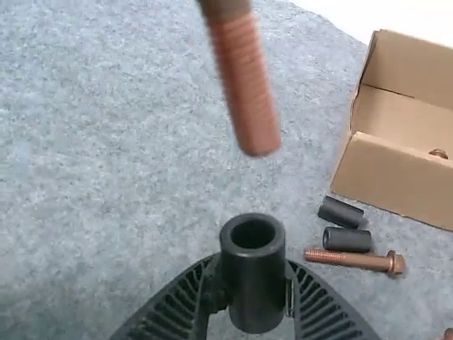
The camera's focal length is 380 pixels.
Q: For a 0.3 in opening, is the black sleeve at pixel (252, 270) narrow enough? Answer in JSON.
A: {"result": false}
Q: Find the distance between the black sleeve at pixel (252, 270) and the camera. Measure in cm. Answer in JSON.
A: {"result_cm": 11.0}
